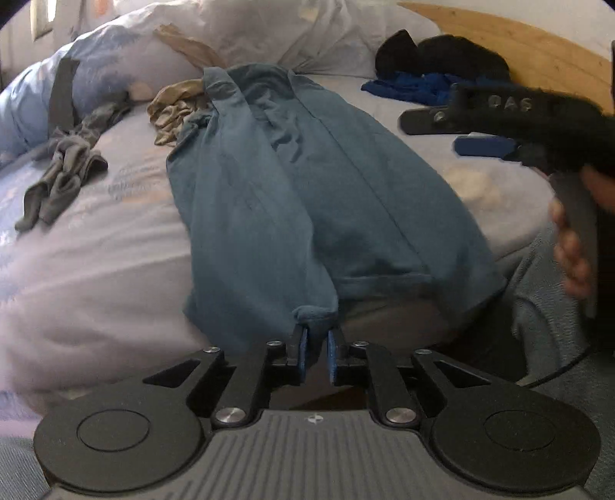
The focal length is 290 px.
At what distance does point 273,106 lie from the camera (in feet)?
1.43

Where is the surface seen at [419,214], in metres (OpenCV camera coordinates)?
(0.103, -0.049, 0.275)

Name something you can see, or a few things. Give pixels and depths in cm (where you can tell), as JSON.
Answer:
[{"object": "teal garment", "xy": [308, 185], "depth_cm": 28.1}, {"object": "crumpled grey garment", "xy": [62, 173]}, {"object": "hem", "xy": [313, 314]}]

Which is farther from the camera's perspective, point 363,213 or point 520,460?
point 363,213

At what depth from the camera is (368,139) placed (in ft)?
1.16

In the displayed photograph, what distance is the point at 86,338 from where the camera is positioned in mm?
170

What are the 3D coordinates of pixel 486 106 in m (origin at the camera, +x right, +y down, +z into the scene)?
(0.078, -0.073, 0.102)

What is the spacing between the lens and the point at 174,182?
291 mm

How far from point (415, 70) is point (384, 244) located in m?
0.80

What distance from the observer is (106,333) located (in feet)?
0.58

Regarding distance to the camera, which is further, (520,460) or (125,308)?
(125,308)

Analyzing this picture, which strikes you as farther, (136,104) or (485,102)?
(136,104)

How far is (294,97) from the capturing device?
1.605 ft

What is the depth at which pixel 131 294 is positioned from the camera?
7.78 inches

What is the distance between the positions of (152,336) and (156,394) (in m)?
0.15

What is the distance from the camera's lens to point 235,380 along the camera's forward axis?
76 mm

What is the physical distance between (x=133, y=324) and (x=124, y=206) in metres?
0.16

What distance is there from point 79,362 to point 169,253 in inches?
5.03
